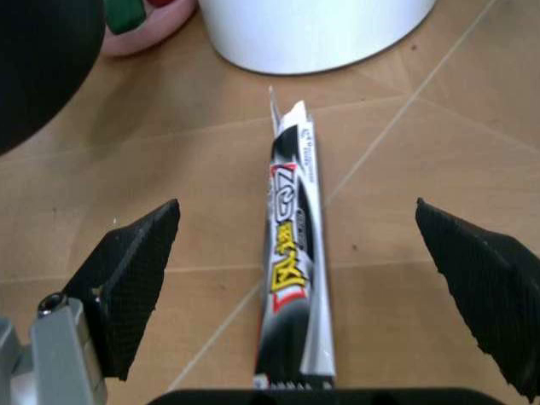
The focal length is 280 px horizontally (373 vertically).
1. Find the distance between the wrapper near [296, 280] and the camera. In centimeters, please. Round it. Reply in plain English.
It's roughly 18 centimeters from the lens.
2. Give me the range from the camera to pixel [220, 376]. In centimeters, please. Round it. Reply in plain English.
I'd estimate 19 centimeters.
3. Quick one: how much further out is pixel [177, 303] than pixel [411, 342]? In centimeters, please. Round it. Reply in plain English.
Roughly 5 centimeters.
